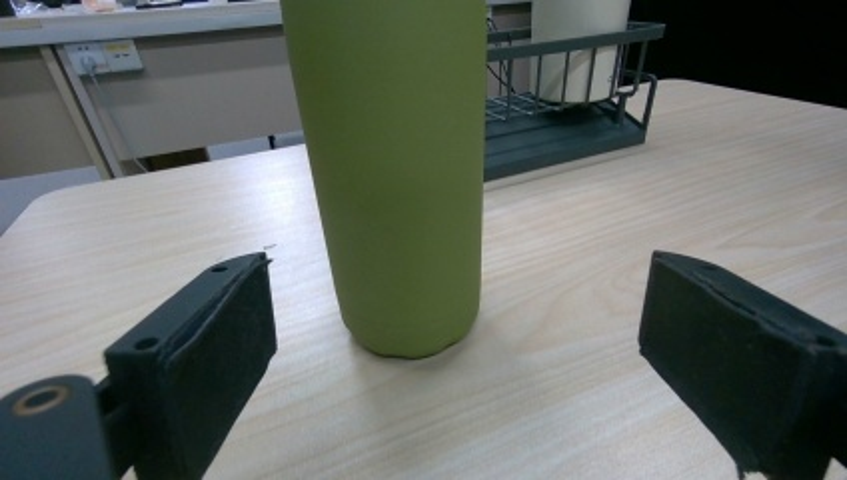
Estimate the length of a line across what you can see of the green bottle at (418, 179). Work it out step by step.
Actual size ≈ 6.5 cm
Edges: (314, 179), (482, 179)
Size in the image = 482 - 314 = 168 px
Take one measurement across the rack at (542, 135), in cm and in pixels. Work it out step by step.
Actual size ≈ 9.9 cm
Edges: (570, 38), (577, 156)
Size in the image = sqrt((577 - 570)^2 + (156 - 38)^2) = 118 px
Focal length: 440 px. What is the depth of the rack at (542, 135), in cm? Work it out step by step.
Depth = focal length * actual size / size in the image = 440 * 9.9 / 118 = 36.9 cm
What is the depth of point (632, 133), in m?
0.410
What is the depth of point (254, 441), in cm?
16.9
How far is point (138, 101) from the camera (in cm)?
133.1
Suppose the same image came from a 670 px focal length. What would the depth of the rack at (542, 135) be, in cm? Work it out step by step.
Depth = focal length * actual size / size in the image = 670 * 9.9 / 118 = 56.2 cm
